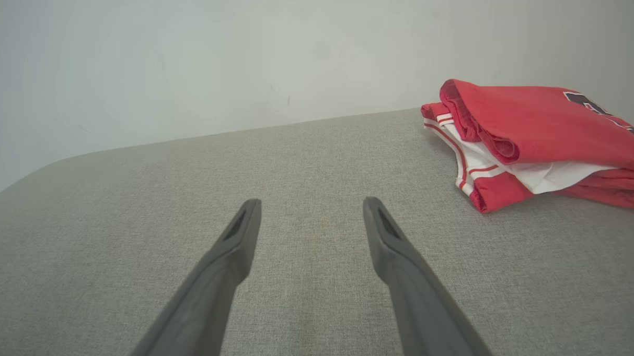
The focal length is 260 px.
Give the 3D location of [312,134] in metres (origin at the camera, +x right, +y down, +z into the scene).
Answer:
(-0.007, -0.069, 0.410)

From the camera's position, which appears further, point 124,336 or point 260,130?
point 260,130

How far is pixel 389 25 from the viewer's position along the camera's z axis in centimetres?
53.6

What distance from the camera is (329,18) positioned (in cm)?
53.4

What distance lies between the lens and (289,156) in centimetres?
35.2

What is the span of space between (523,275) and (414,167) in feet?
0.481

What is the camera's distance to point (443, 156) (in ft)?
0.978

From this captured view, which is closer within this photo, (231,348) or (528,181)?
(231,348)

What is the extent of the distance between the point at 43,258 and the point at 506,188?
0.468 metres

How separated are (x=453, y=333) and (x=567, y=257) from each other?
19.8 centimetres

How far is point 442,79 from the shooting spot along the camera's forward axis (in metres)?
0.584

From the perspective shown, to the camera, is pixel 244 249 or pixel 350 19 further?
pixel 350 19

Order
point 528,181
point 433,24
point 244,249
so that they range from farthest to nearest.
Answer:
point 433,24
point 528,181
point 244,249

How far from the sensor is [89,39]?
1.863ft

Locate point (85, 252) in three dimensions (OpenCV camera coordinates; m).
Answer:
(-0.242, 0.078, 0.256)

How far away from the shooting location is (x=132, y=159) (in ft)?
1.430

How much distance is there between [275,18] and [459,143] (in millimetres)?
459

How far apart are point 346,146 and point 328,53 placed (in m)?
0.312

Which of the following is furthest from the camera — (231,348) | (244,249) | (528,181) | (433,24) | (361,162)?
(433,24)

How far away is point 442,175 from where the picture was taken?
26.8 centimetres

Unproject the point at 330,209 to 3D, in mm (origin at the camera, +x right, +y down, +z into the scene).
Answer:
(13, 31, 252)

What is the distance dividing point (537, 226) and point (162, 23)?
716 mm

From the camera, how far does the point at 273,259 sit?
21.5cm
